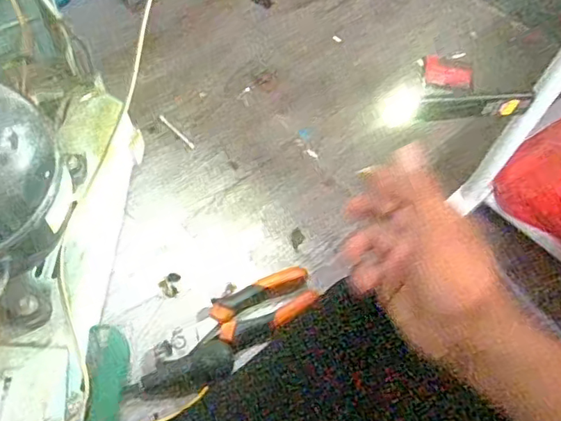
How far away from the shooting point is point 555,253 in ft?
1.986

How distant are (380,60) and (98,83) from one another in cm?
42.0

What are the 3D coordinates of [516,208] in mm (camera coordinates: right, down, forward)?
(246, -5, 613)

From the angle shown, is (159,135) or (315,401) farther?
(159,135)

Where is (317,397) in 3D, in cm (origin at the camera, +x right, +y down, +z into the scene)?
(3.2, 17.5, 53.6)

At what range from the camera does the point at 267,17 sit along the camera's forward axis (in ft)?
2.778

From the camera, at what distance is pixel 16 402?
47.2cm

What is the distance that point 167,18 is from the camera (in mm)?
846

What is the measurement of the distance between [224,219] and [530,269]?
13.44 inches

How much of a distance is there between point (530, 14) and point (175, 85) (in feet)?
1.662

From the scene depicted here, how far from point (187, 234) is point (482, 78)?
1.587 ft

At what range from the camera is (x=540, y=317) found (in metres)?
0.638

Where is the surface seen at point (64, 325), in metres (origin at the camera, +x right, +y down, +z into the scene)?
(-0.210, 0.111, 0.512)

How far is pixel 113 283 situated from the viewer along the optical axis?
60.3 centimetres

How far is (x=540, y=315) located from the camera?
2.092 feet

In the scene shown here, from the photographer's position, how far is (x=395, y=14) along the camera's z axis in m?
0.857

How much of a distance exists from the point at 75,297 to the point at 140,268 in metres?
0.092

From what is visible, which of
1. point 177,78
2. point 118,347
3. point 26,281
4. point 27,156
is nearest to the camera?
point 27,156

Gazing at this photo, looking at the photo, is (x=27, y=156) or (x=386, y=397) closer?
(x=27, y=156)

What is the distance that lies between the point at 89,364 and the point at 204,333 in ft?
0.398

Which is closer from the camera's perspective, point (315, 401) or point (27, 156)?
point (27, 156)

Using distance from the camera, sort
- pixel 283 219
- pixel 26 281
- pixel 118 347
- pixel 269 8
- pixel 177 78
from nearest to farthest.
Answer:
pixel 26 281, pixel 118 347, pixel 283 219, pixel 177 78, pixel 269 8

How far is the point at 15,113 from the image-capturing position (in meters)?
0.414
